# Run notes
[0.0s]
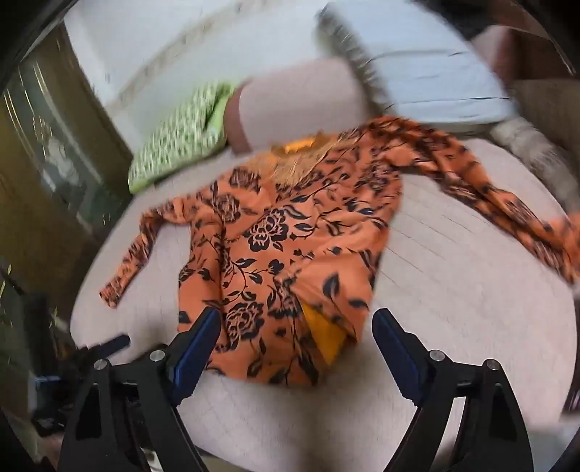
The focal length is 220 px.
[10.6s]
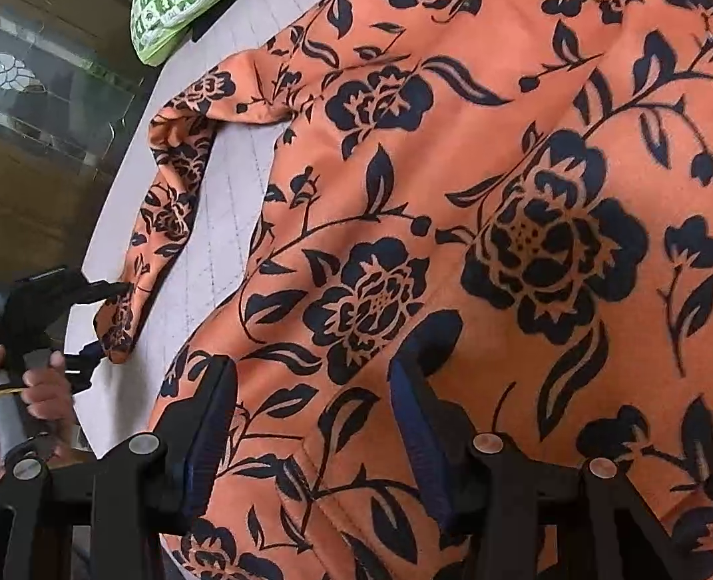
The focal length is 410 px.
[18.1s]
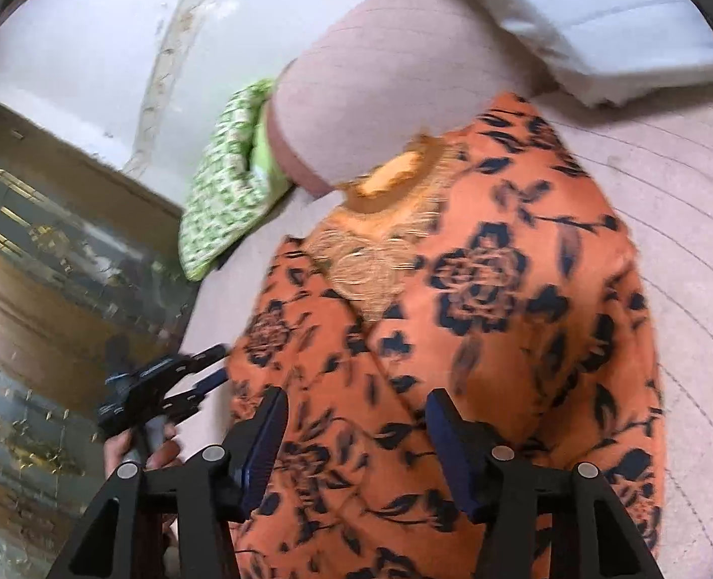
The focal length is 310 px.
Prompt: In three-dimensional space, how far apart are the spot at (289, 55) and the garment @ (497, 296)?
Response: About 0.710 meters.

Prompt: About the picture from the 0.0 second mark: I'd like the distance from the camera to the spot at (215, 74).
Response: About 0.699 meters.

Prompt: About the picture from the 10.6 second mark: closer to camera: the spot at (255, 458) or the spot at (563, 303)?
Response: The spot at (563, 303).

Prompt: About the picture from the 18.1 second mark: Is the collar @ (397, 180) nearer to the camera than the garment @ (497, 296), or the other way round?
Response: The garment.

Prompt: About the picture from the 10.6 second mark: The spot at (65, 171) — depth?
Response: About 0.932 meters.

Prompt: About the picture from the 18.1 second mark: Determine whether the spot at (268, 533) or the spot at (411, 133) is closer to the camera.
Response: The spot at (268, 533).

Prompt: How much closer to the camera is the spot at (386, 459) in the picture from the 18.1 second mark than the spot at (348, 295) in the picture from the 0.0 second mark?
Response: 0.043 meters.

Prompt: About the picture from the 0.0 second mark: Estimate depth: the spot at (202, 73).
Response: About 0.689 meters.

